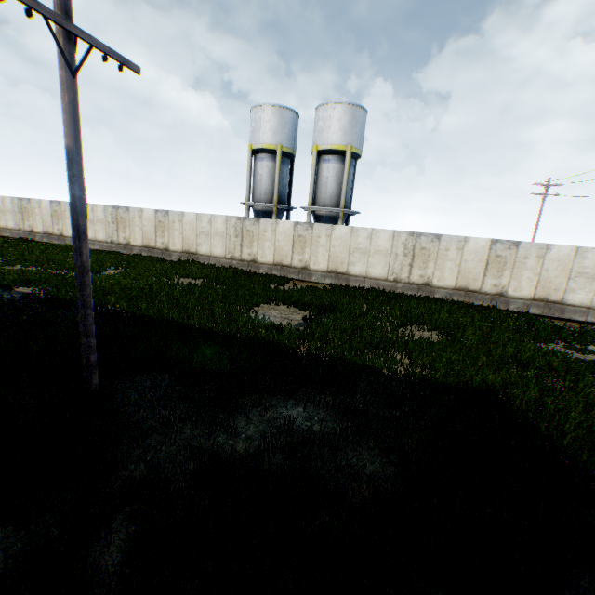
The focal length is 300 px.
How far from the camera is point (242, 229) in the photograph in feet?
65.9

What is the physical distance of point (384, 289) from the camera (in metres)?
17.5

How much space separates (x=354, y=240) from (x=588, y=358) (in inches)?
453

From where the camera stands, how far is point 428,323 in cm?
1180

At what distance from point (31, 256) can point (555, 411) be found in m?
24.1

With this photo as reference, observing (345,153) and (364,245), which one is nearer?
(364,245)

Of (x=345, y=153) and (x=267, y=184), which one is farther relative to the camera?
(x=267, y=184)

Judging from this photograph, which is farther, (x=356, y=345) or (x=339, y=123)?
(x=339, y=123)

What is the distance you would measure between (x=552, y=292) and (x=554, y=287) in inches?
9.7

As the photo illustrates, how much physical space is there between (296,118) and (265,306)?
63.7 ft

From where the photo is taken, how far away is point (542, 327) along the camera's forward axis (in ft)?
38.2

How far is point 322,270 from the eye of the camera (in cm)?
1886

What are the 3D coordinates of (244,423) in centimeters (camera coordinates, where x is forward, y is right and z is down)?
(530, -95, 224)

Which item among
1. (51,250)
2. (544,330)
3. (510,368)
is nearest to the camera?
(510,368)

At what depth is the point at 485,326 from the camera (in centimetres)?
1133

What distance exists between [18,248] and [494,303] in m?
29.6

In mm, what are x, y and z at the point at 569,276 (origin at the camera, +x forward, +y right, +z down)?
(14859, 13582, -1045)

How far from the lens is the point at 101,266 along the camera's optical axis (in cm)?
1756

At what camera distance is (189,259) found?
21672 mm

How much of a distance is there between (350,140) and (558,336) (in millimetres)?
18368

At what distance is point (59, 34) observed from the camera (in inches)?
159

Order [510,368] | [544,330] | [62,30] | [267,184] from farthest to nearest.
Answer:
[267,184] > [544,330] > [510,368] > [62,30]

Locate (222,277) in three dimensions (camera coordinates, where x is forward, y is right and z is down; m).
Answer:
(16.91, -4.25, -1.14)
